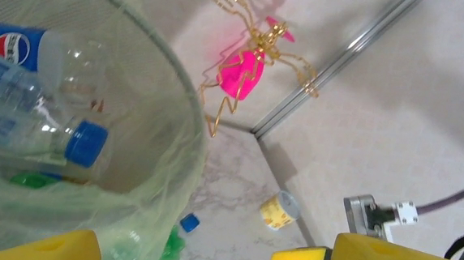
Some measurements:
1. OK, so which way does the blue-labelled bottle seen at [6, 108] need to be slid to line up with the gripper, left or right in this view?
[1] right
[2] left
1
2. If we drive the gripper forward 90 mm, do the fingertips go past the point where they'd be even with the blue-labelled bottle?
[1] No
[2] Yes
1
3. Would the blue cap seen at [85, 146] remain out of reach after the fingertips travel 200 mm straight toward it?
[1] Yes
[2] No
2
